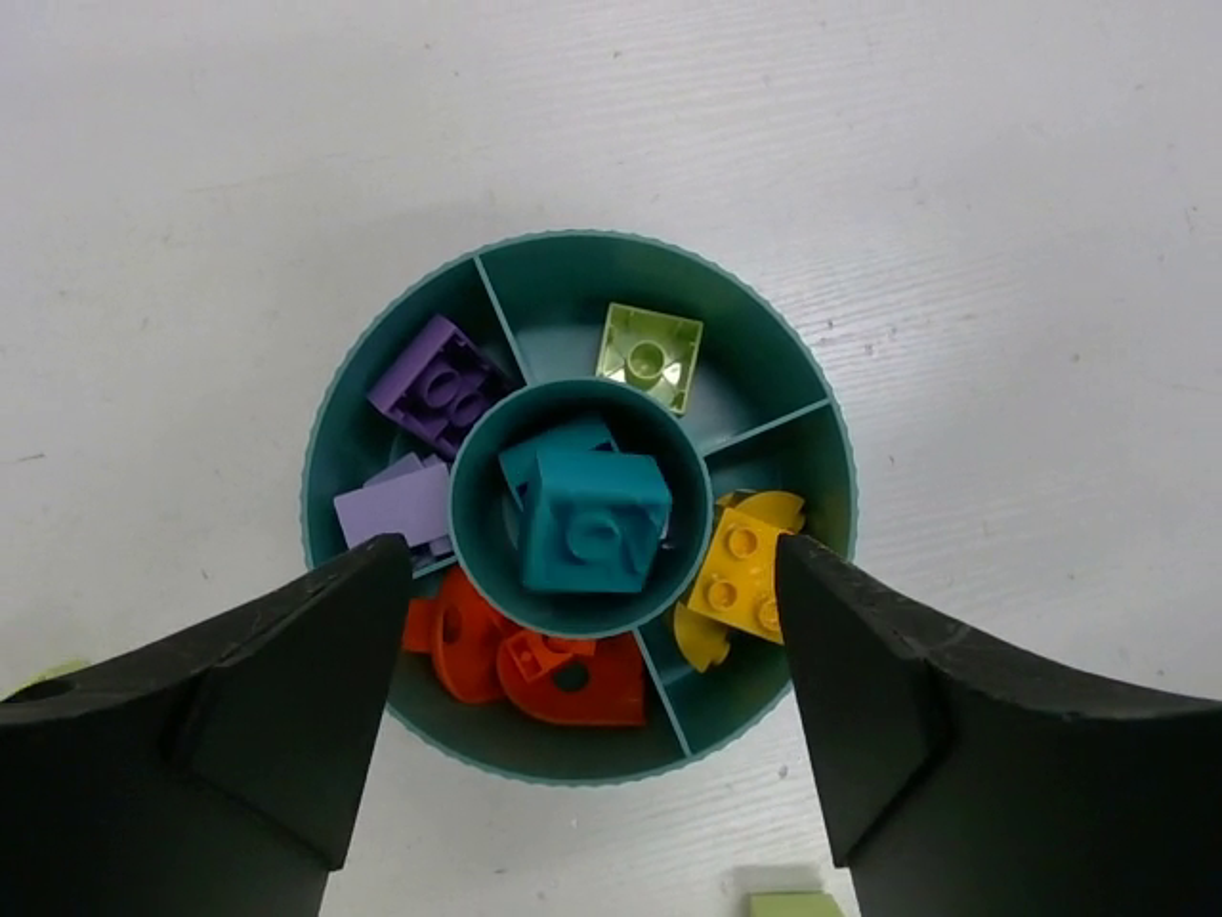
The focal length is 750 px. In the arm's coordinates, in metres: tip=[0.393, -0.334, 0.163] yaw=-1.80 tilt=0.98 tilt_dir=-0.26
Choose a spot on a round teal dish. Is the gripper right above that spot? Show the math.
Round teal dish: at (556, 316)
Where the gripper would land: (587, 547)
Offset right in the image ≈ -0.010 m
Offset up in the image ≈ 0.081 m
Image right, in the arm's axes = (cos(yaw), sin(yaw)) = (cos(-1.80), sin(-1.80)) = (-0.227, -0.974)
Image up, in the arm's axes = (-sin(yaw), cos(yaw)) = (0.974, -0.227)
Move = offset right · image right + offset up · image up = -0.010 · (-0.227, -0.974) + 0.081 · (0.974, -0.227) = (0.081, -0.009) m
Target = tip + move = (0.393, -0.334) + (0.081, -0.009) = (0.474, -0.343) m
Distance to move = √(0.081² + (-0.009)²) = 0.081 m
Lined up (within 0.02 m)? 0.081 ≥ 0.02, so no
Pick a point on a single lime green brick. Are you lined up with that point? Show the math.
Single lime green brick: at (650, 354)
Where the gripper would land: (587, 547)
Offset right in the image ≈ 0.021 m
Offset up in the image ≈ 0.062 m
Image right, in the arm's axes = (cos(yaw), sin(yaw)) = (cos(-1.80), sin(-1.80)) = (-0.227, -0.974)
Image up, in the arm's axes = (-sin(yaw), cos(yaw)) = (0.974, -0.227)
Move = offset right · image right + offset up · image up = 0.021 · (-0.227, -0.974) + 0.062 · (0.974, -0.227) = (0.056, -0.035) m
Target = tip + move = (0.393, -0.334) + (0.056, -0.035) = (0.449, -0.369) m
Distance to move = √(0.056² + (-0.035)²) = 0.066 m
Lined up (within 0.02 m)? 0.066 ≥ 0.02, so no
